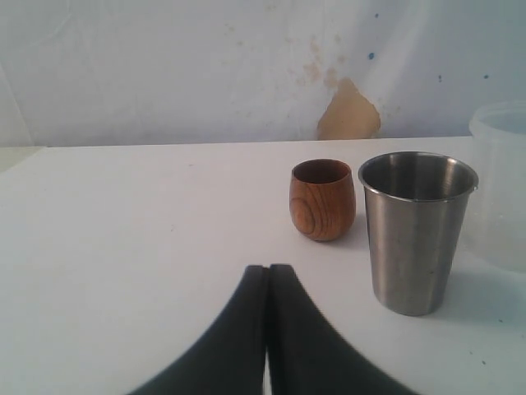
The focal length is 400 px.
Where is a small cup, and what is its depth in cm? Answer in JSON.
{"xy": [322, 199], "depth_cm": 42.1}
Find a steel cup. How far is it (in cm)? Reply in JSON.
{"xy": [414, 230], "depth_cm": 30.4}
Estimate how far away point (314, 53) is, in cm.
68.2
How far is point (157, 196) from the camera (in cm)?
58.9
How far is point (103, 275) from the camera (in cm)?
43.5
